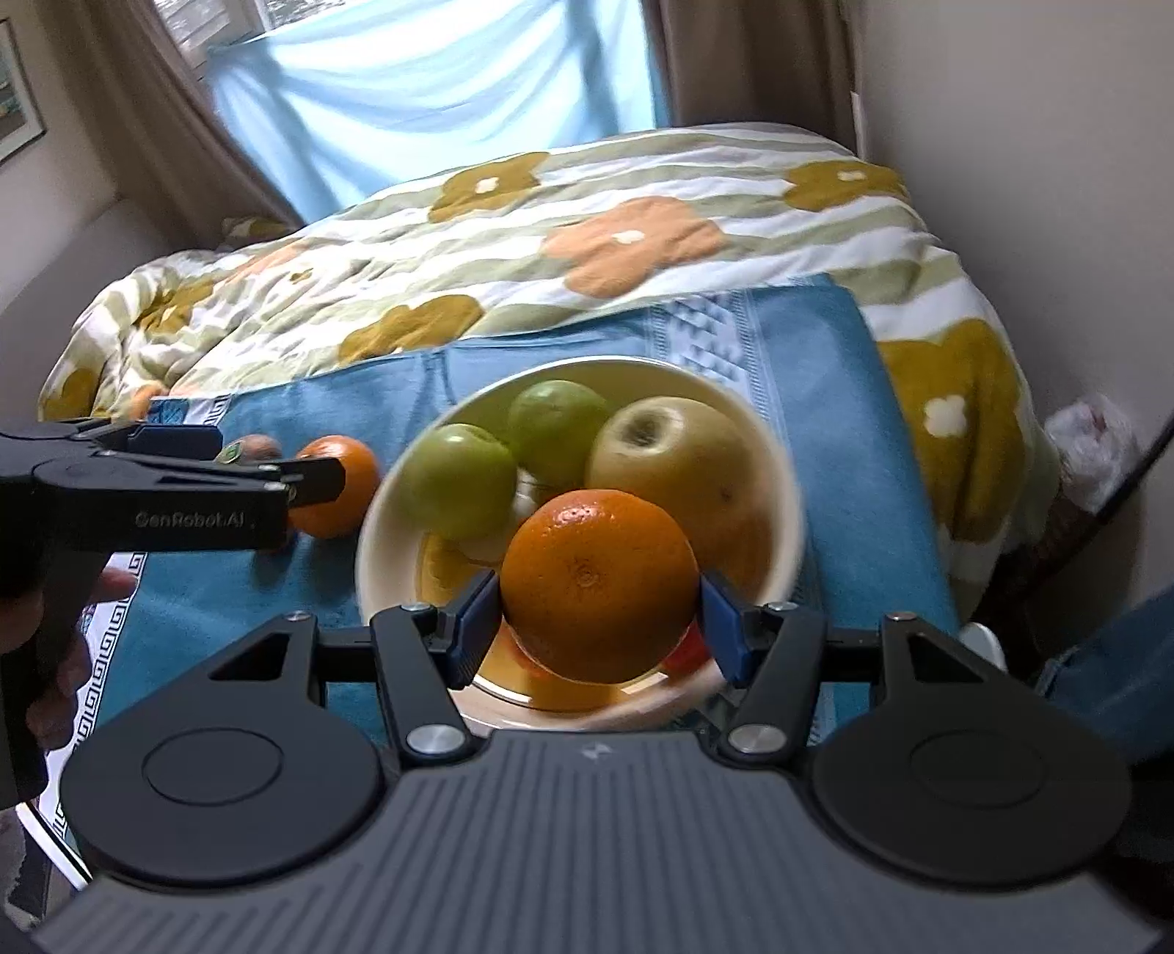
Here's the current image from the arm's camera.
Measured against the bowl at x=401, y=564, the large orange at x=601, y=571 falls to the right in the image.
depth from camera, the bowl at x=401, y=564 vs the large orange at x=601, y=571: farther
